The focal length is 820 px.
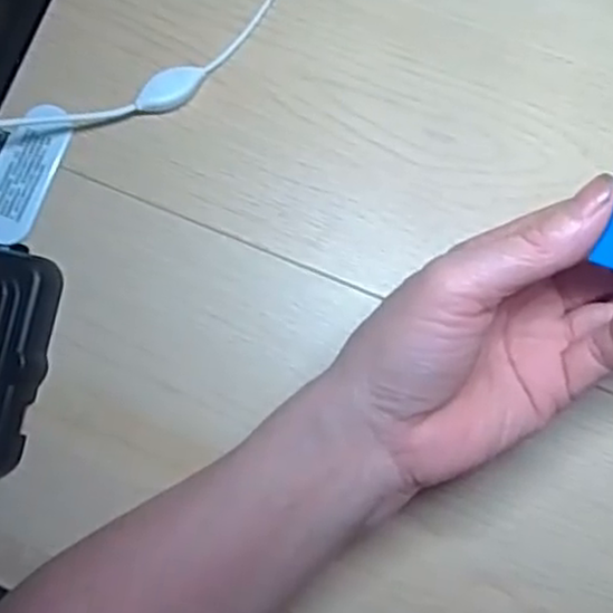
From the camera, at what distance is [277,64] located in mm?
409

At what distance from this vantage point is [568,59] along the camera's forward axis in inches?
15.60

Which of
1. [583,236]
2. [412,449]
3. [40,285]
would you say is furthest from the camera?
[40,285]

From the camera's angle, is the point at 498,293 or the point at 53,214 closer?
the point at 498,293

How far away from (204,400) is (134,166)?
12.2cm

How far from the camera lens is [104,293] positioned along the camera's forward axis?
1.334 ft

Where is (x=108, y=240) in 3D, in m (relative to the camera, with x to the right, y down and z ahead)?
(-0.098, -0.033, 0.408)

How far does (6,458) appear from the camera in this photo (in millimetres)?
389

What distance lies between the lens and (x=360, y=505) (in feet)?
1.017

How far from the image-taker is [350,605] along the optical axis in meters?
0.372

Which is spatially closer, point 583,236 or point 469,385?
point 583,236

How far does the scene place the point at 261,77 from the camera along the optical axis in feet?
1.340

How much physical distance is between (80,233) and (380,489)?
7.96 inches

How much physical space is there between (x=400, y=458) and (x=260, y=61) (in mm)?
217

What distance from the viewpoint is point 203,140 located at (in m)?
0.408

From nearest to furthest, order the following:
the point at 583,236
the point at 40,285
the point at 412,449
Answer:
the point at 583,236
the point at 412,449
the point at 40,285

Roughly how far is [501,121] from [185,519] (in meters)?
0.235

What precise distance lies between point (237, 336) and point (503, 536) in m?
0.154

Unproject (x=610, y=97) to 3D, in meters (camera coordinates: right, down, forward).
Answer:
(0.146, -0.100, 0.389)

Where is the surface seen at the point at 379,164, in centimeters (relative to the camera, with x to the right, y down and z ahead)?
(3.5, -6.9, 39.7)

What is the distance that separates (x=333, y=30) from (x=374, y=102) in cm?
4.4

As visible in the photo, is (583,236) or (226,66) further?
(226,66)

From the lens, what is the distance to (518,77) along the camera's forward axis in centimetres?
39.9
